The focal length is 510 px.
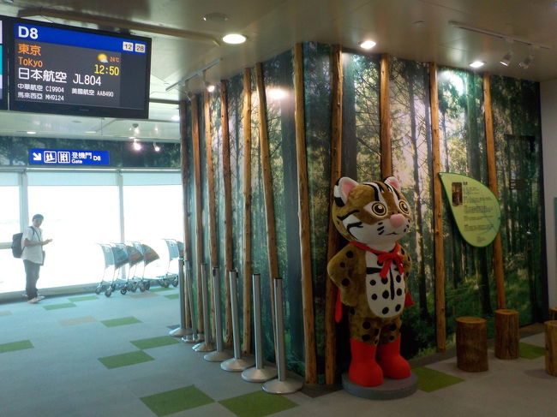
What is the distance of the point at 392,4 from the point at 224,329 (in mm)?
3866

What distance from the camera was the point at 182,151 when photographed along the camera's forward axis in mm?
6598

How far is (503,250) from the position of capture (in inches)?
232

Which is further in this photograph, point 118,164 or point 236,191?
point 118,164

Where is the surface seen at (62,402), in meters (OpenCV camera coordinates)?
(-1.83, 1.65, 4.34)

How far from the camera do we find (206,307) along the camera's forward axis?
566 cm

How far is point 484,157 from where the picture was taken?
18.8 ft

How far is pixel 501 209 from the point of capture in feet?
19.3

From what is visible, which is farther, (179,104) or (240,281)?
(179,104)

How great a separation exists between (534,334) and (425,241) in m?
2.06

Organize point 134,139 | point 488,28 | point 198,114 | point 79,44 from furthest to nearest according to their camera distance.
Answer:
1. point 134,139
2. point 198,114
3. point 488,28
4. point 79,44

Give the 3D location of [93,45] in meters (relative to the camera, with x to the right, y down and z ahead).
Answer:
(-1.29, -1.14, 3.56)

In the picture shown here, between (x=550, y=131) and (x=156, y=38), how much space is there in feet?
15.9

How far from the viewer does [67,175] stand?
9984 mm

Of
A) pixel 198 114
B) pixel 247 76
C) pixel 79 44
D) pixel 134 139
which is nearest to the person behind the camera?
pixel 79 44

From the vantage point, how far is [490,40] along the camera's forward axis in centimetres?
457

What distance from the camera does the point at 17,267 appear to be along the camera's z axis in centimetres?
966

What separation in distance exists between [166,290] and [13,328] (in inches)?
126

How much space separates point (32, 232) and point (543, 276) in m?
8.10

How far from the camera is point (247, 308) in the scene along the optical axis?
5297 millimetres

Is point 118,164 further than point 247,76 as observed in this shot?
Yes

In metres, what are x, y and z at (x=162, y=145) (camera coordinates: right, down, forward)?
(-2.47, -1.35, 10.85)

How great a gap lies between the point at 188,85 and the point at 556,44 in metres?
3.78
